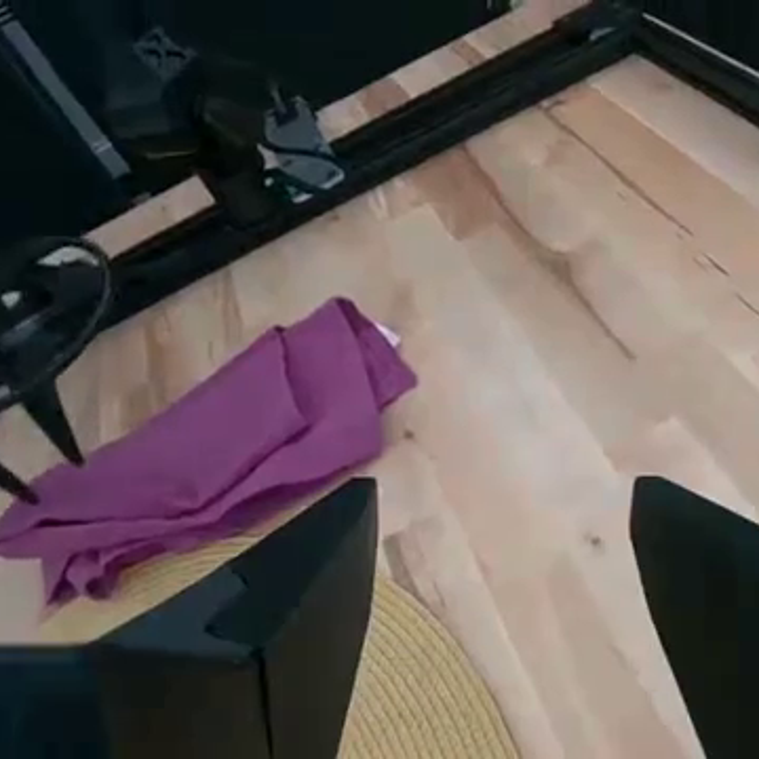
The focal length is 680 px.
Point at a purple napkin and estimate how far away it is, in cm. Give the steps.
Position in the image: (273, 424)
Endpoints: (30, 558), (394, 353)
Span in pixels = √((394 − 30)² + (558 − 353)²) = 418 px
Real span ≈ 27.2 cm
Depth = focal length × real span ÷ span in pixels = 680 × 27.2 ÷ 418 = 44.2 cm
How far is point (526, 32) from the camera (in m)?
0.681
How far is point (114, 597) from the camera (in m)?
0.413
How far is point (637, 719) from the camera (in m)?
0.285
